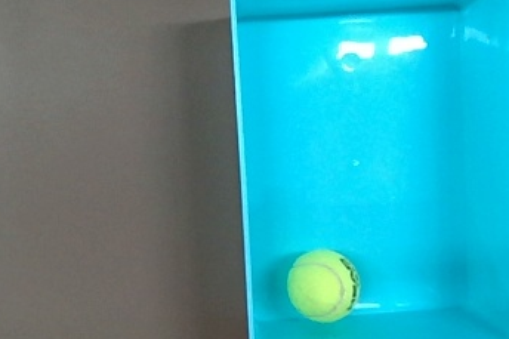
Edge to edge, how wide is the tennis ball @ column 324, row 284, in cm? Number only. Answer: 6.3
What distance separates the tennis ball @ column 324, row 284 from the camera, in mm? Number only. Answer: 512
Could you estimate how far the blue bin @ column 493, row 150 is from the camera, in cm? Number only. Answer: 51.3
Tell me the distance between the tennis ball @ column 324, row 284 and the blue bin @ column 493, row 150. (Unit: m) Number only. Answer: 0.195
